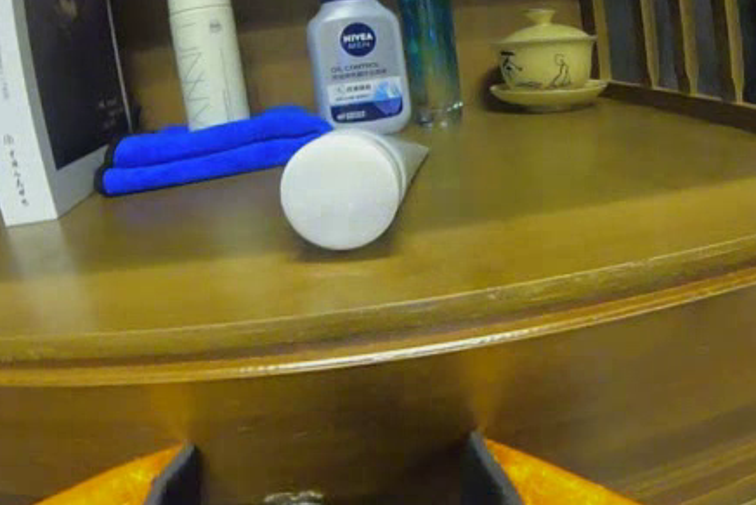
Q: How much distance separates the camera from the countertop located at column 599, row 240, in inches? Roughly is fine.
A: 6 in
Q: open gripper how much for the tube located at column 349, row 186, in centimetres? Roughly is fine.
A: 4 cm
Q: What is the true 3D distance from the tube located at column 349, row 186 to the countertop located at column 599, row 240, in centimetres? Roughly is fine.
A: 8 cm
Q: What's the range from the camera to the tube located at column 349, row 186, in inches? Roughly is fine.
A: 7 in
